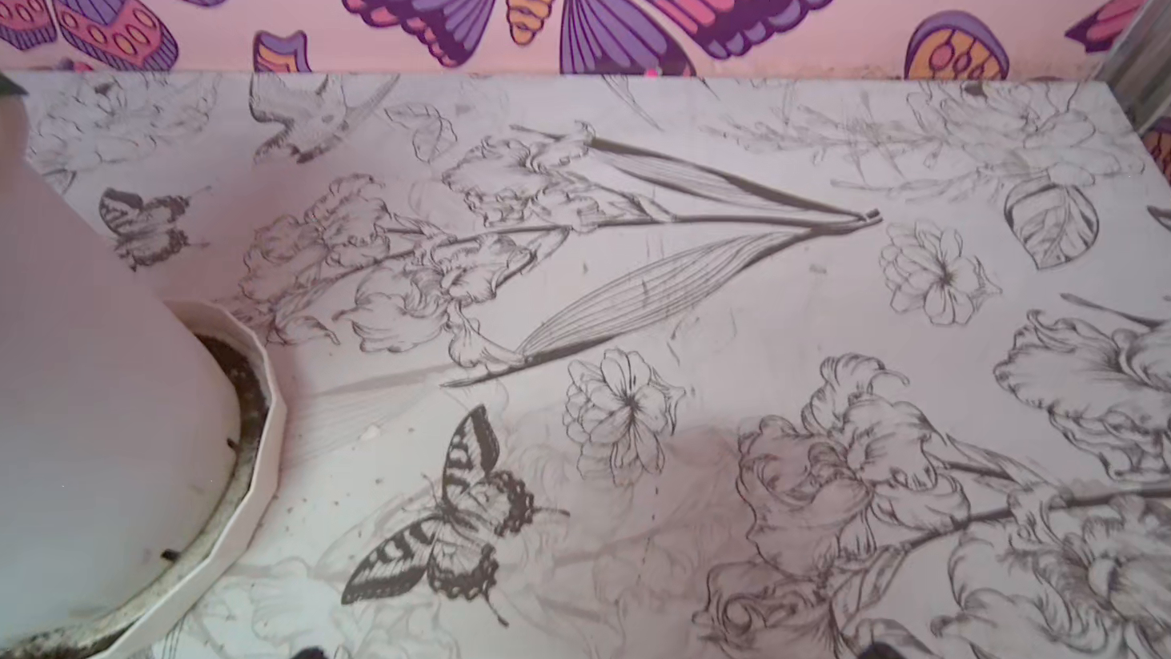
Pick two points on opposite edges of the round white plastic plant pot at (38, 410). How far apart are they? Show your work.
Actual size ≈ 14.5 cm
Edges: (38, 177), (38, 631)
Size in the image = 631 − 177 = 454 px
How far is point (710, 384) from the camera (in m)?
0.253
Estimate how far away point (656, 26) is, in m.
0.377
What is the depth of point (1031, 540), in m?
0.213
